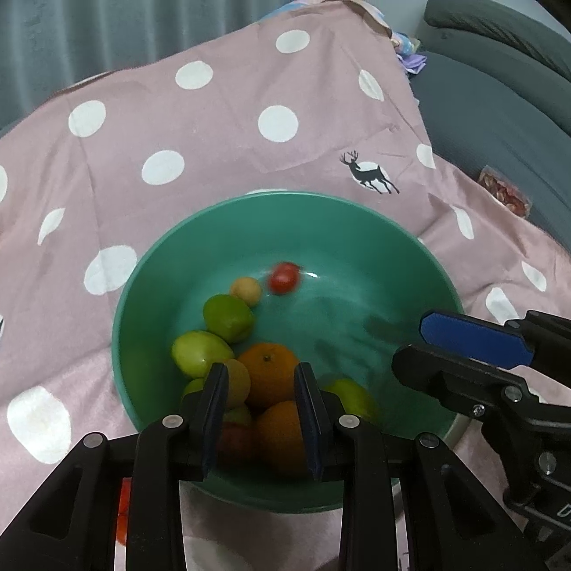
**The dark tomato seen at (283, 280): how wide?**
2.3 cm

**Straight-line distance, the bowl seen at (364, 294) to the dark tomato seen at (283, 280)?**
7.1 cm

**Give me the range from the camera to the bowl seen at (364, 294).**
22.2 cm

